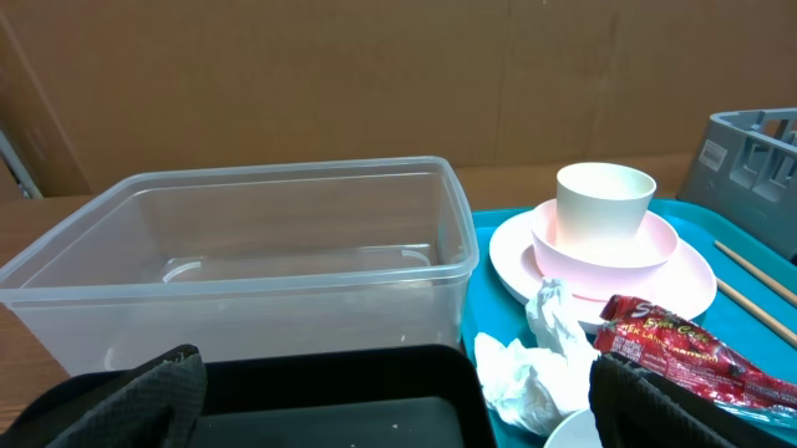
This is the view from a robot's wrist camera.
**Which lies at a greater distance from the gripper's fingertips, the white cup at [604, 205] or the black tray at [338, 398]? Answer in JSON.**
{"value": "white cup"}

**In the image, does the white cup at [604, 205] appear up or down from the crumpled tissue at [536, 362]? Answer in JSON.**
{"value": "up"}

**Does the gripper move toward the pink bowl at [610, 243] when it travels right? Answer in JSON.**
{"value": true}

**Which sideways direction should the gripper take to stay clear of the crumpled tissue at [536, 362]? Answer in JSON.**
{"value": "left"}

